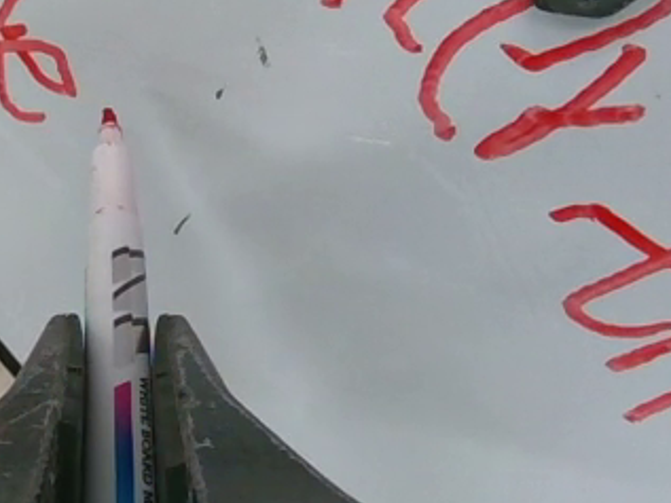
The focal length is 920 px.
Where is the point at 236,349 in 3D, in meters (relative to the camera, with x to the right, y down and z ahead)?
(-0.024, 0.024, 0.221)

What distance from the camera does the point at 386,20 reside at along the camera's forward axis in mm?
169

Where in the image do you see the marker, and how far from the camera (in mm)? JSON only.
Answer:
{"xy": [113, 254], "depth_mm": 143}

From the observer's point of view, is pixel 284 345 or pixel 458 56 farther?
pixel 284 345

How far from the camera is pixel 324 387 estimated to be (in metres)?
0.217

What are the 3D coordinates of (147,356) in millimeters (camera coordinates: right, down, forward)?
(-25, 14, 118)

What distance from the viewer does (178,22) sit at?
18.2 centimetres

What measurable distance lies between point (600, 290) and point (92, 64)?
0.369 ft

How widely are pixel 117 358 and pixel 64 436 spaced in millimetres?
27

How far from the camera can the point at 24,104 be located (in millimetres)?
207

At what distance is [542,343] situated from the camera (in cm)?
19.2

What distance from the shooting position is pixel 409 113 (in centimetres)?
17.6

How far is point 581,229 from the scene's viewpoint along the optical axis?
178 mm

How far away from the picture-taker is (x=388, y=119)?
0.179 m

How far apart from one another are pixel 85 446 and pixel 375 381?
129 millimetres

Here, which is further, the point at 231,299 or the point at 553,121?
the point at 231,299

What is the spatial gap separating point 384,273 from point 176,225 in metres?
0.049

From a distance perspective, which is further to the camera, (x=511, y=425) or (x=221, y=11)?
(x=511, y=425)
